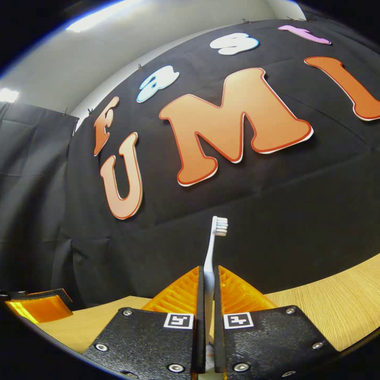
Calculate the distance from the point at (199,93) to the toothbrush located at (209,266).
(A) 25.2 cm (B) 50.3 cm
(B) 50.3 cm
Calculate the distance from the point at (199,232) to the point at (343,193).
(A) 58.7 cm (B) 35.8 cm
(B) 35.8 cm
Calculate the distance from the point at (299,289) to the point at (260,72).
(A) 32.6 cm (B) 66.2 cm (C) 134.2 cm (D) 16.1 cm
(B) 66.2 cm
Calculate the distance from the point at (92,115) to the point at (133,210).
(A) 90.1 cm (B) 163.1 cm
(A) 90.1 cm
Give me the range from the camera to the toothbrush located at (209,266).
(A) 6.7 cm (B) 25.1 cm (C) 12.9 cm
(C) 12.9 cm
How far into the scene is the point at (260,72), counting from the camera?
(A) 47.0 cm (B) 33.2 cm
(B) 33.2 cm
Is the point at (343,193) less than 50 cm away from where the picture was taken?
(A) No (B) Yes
(B) Yes
